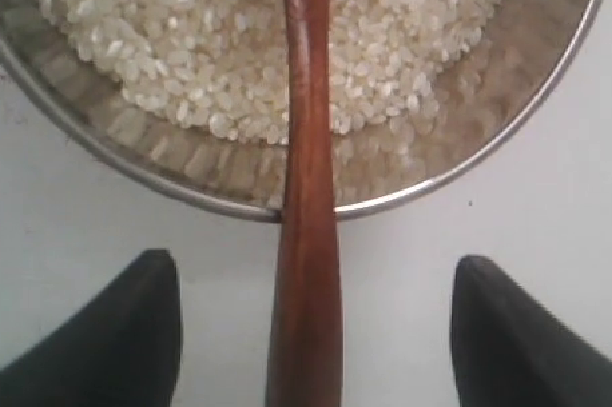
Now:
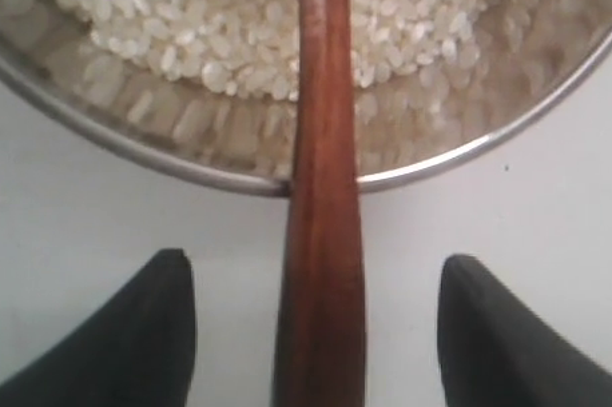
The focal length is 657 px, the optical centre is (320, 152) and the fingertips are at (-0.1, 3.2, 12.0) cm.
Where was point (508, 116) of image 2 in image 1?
[461, 156]
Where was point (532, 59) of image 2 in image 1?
[484, 108]
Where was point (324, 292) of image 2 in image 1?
[310, 297]
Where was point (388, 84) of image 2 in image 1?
[362, 132]
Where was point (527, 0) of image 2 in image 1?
[476, 64]
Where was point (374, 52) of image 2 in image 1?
[351, 106]
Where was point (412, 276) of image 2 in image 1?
[389, 294]
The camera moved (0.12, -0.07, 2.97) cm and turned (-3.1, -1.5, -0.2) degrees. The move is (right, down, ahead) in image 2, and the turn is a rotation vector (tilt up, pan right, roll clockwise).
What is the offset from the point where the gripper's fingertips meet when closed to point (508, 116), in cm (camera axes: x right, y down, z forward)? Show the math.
In image 1: (461, 156)
Lens distortion: small
With the camera's turn undone = (461, 156) rotated by (3.1, 1.5, 0.2) degrees = (479, 121)
Parallax in x = 479 - 508 = -29 px
Pixels from centre = 479 - 320 = 159 px
Depth = (focal length × move right - pixels from centre × move ahead) / parallax = (657 × 0.12 - 159 × 2.97) / (-29) = (78.84 - 472.23) / (-29) = -393.39 / (-29) = 13.6 cm
Right of the camera = (x - centre x) × depth / focal length = (508 - 320) × 13.6 / 657 = 3.9 cm
Down from the camera = (y - centre y) × depth / focal length = (116 - 152) × 13.6 / 657 = -0.7 cm
From the fingertips = (right, down, depth) - fingertips = (3.9, -0.7, 13.6) - (-0.1, 3.2, 12.0) = (4.0, -3.9, 1.6) cm
Between the fingers? no
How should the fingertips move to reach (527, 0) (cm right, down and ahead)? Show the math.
In image 1: (476, 64)
Lens distortion: small
With the camera's turn undone = (476, 64) rotated by (3.1, 1.5, 0.2) degrees = (496, 27)
Parallax in x = 496 - 527 = -31 px
Pixels from centre = 496 - 320 = 176 px
Depth = (focal length × move right - pixels from centre × move ahead) / parallax = (657 × 0.12 - 176 × 2.97) / (-31) = (78.84 - 522.72) / (-31) = -443.88 / (-31) = 14.3 cm
Right of the camera = (x - centre x) × depth / focal length = (527 - 320) × 14.3 / 657 = 4.5 cm
Down from the camera = (y - centre y) × depth / focal length = (0 - 152) × 14.3 / 657 = -3.3 cm
From the fingertips = (right, down, depth) - fingertips = (4.5, -3.3, 14.3) - (-0.1, 3.2, 12.0) = (4.6, -6.5, 2.3) cm
Between the fingers? no
